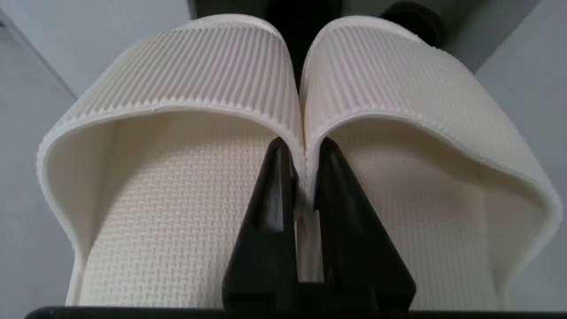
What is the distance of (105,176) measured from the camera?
13.5 centimetres

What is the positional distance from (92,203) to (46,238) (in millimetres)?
692

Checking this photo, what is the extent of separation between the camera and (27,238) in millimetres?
638

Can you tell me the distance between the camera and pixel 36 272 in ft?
2.00

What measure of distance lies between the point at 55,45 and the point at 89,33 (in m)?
0.09

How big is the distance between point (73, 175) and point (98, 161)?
13mm

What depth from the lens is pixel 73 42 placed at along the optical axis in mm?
365

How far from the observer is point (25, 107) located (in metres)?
0.79

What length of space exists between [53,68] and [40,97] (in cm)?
50.3

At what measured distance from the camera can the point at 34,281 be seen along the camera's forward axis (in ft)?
1.97

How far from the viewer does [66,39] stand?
0.36 metres

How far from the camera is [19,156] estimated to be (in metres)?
0.72

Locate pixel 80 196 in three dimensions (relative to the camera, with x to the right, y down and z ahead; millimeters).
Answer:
(-86, 16, 123)

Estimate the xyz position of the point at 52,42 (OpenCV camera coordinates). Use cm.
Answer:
(-30.1, -15.3, 37.8)

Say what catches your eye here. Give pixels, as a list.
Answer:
- white slippers [177,142]
